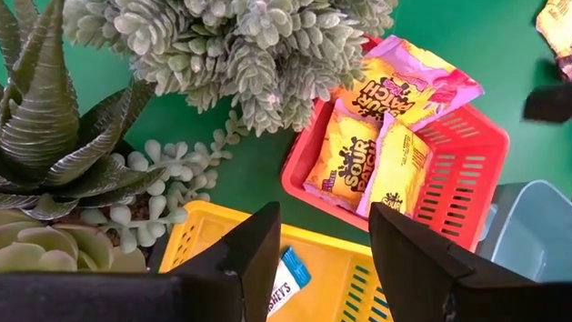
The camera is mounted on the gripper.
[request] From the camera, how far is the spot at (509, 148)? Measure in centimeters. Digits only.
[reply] 30.2
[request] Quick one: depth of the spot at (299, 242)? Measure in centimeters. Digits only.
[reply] 22.1
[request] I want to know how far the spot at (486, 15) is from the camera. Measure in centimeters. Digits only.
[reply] 29.5
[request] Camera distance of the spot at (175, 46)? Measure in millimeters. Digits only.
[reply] 104
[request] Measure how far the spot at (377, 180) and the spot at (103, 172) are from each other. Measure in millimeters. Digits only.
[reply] 169
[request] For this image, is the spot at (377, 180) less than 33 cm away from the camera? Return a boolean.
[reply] true
